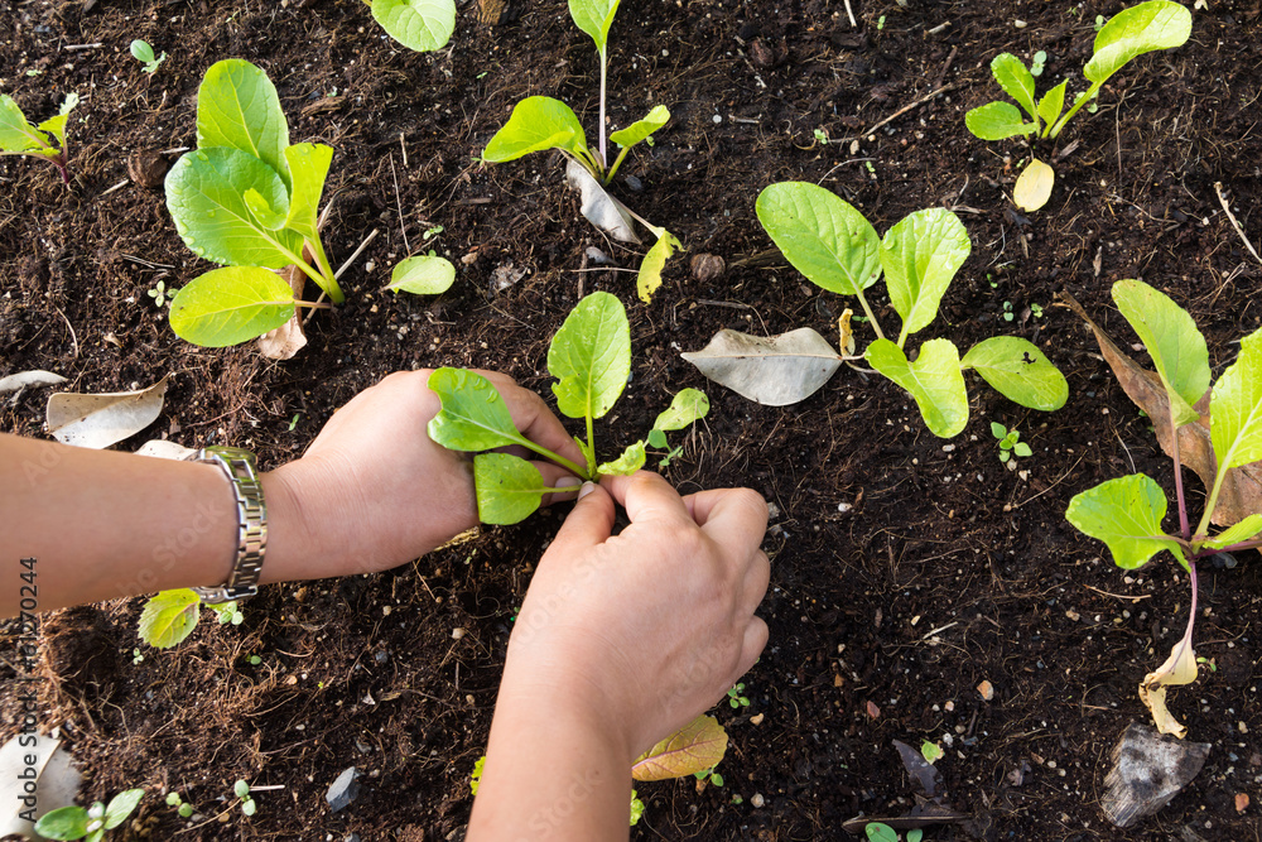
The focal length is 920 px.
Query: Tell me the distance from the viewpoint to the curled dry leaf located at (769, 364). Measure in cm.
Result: 35.4 centimeters
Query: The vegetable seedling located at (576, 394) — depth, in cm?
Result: 32.4 centimeters
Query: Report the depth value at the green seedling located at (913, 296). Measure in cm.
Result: 33.4 centimeters
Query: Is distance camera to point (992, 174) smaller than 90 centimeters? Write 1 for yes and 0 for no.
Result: 1
